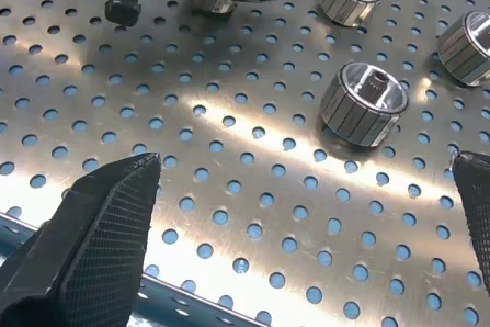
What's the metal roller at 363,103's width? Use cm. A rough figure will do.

4

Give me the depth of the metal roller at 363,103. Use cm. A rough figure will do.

21

